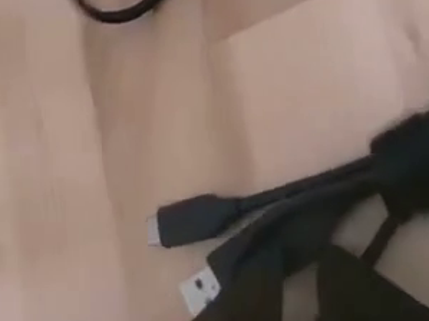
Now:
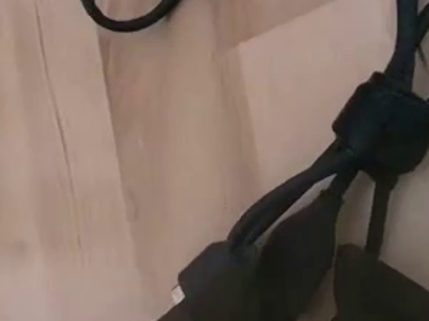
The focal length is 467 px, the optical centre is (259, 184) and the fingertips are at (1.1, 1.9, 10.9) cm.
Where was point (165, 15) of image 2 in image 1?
[152, 7]
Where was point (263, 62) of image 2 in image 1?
[255, 54]
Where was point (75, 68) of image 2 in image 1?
[54, 64]
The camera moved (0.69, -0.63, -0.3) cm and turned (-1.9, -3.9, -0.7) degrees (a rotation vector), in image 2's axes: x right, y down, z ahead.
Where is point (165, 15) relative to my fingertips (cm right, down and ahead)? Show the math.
Same point in image 1: (152, 7)
Lens distortion: small
Without the rotation = (152, 7) rotated by (1.9, 3.9, 0.7) degrees = (186, -10)
Disparity in y = -10 - 15 = -25 px
Pixels from centre = -10 - 184 = -194 px
Depth = (focal length * move down - pixels from centre * move ahead) / disparity = (467 * (-0.63) - (-194) * (-0.3)) / (-25) = (-294.21 - 58.2) / (-25) = -352.41 / (-25) = 14.1 cm
Right of the camera = (x - centre x) * depth / focal length = (165 - 259) * 14.1 / 467 = -2.8 cm
Down from the camera = (y - centre y) * depth / focal length = (15 - 184) * 14.1 / 467 = -5.1 cm
Offset = (right, down, depth) - fingertips = (-2.8, -5.1, 14.1) - (1.1, 1.9, 10.9) = (-3.9, -7.0, 3.2) cm
Between the fingers? no
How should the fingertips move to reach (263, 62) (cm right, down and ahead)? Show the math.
Same point in image 1: (255, 54)
Lens distortion: small
Without the rotation = (255, 54) rotated by (1.9, 3.9, 0.7) degrees = (289, 37)
Disparity in x = 289 - 263 = 26 px
Pixels from centre = 289 - 259 = 30 px
Depth = (focal length * move right - pixels from centre * move ahead) / disparity = (467 * 0.69 - 30 * (-0.3)) / 26 = (322.23 - (-9)) / 26 = 331.23 / 26 = 12.7 cm
Right of the camera = (x - centre x) * depth / focal length = (263 - 259) * 12.7 / 467 = 0.1 cm
Down from the camera = (y - centre y) * depth / focal length = (62 - 184) * 12.7 / 467 = -3.3 cm
Offset = (right, down, depth) - fingertips = (0.1, -3.3, 12.7) - (1.1, 1.9, 10.9) = (-1.0, -5.2, 1.8) cm
Between the fingers? no
